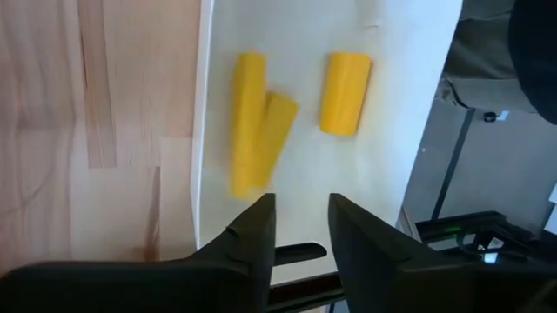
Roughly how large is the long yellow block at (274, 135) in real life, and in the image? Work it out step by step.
Real size ~ 8.0 cm
Opposite edges: (261, 188), (285, 97)
Apparent size = sqrt((285 - 261)**2 + (188 - 97)**2) = 94 px
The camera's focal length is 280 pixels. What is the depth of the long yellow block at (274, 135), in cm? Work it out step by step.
Distance = focal length * real size / apparent size = 280 * 8.0 / 94 = 23.8 cm
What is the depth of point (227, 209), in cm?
23.6
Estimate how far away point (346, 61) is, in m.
0.21
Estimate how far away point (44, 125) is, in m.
0.18
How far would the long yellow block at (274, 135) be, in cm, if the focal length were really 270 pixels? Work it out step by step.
Distance = focal length * real size / apparent size = 270 * 8.0 / 94 = 23.0 cm
